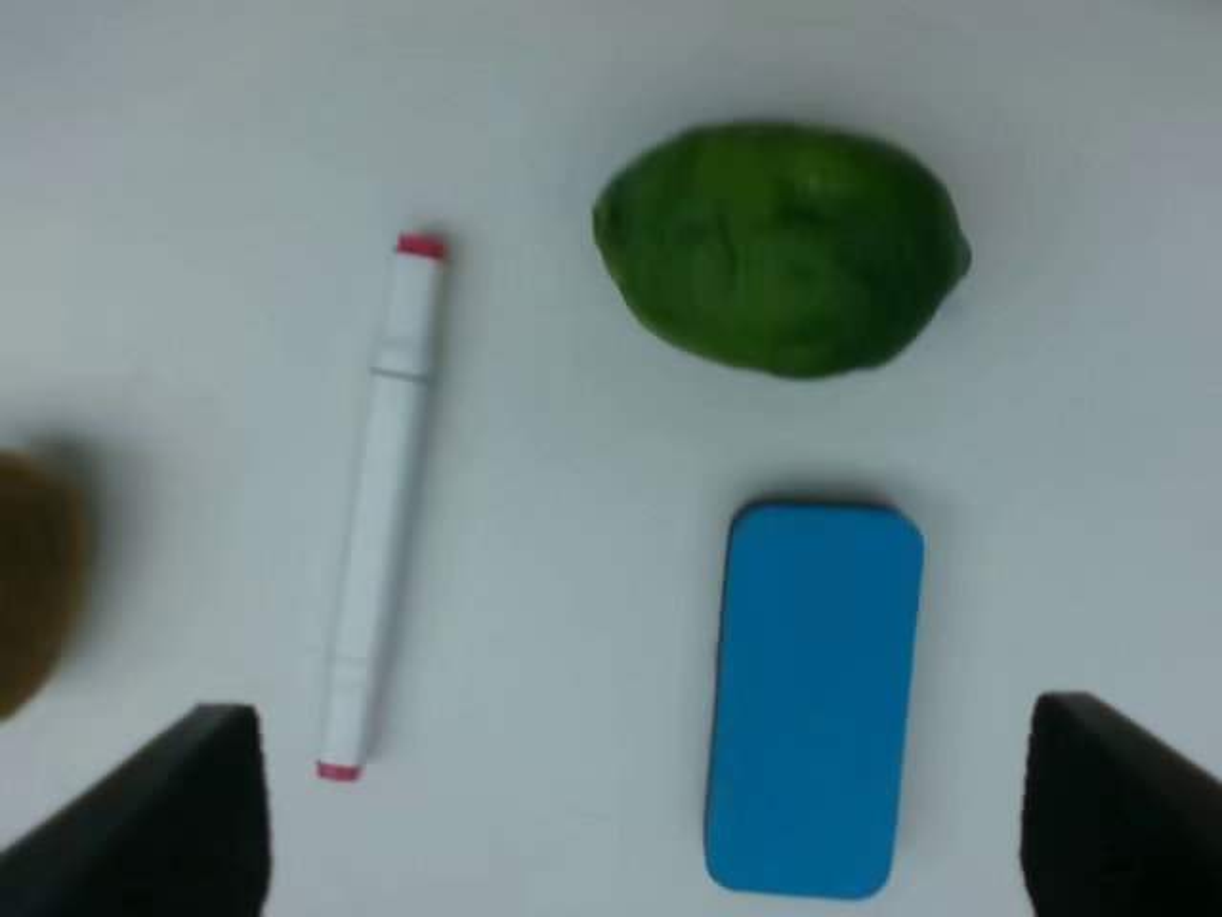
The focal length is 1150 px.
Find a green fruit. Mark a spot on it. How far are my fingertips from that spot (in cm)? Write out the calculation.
Where the fingertips would meet: at (655, 760), depth ≈ 12.0 cm
Green fruit: at (779, 249), depth ≈ 25.0 cm
Ahead = object depth - fingertip depth = 25.0 - 12.0 = 13.0 cm
Right of the fingertips ≈ 3.2 cm
Down from the fingertips ≈ -7.7 cm
Straight-line distance = sqrt(ahead^2 + right^2 + down^2) = sqrt(13.0^2 + 3.2^2 + (-7.7)^2) = 15.4 cm
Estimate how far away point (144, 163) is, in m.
0.32
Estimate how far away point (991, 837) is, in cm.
32.9
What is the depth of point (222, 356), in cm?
32.4
